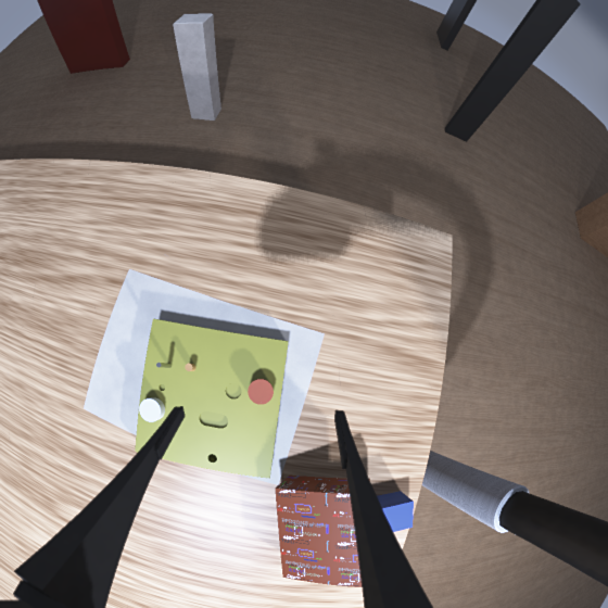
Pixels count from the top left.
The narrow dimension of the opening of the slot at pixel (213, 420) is 1.8 cm.
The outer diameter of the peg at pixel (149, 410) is 2.7 cm.
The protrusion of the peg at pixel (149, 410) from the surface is 1.6 cm.
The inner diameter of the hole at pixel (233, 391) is 1.9 cm.
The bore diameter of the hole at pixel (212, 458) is 1.1 cm.
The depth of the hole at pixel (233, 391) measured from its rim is 0.3 cm.
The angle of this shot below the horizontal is 75°.
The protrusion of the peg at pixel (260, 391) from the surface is 1.9 cm.
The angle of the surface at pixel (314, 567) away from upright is 64°.
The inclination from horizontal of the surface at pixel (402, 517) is 0°.
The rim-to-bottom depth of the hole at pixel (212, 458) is 1.6 cm.
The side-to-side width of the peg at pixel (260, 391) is 2.8 cm.
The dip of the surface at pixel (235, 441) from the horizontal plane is 0°.
